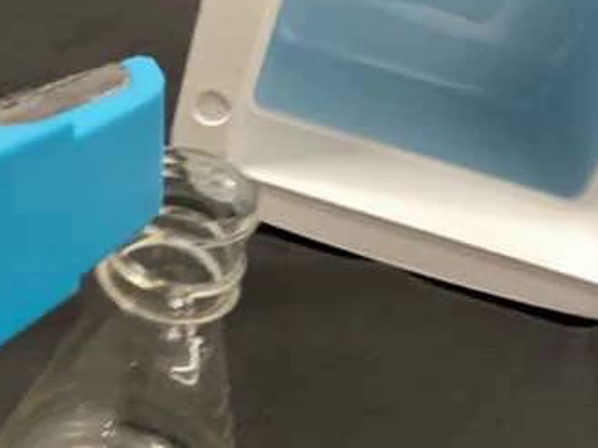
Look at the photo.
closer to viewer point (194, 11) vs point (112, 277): point (112, 277)
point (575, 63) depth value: 22in
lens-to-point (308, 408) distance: 13in
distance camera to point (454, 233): 17in
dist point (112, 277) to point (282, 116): 11in
